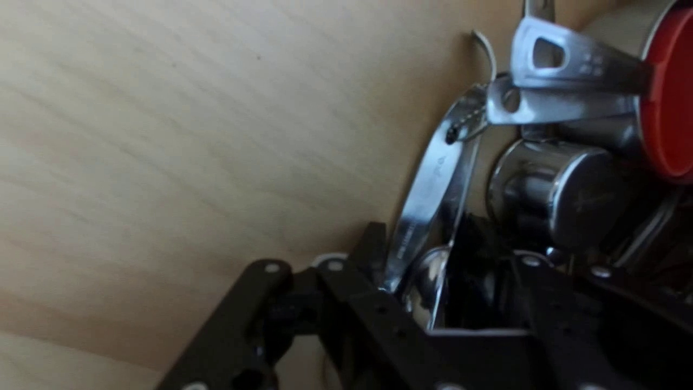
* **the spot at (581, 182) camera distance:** 0.159 meters.
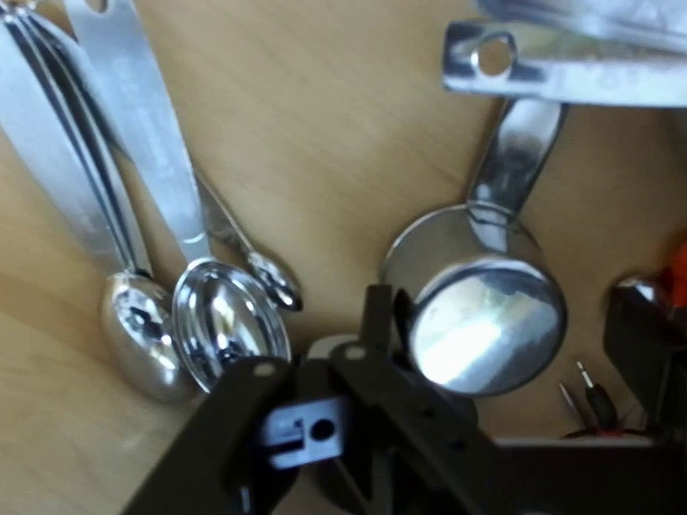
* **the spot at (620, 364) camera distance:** 0.151 meters.
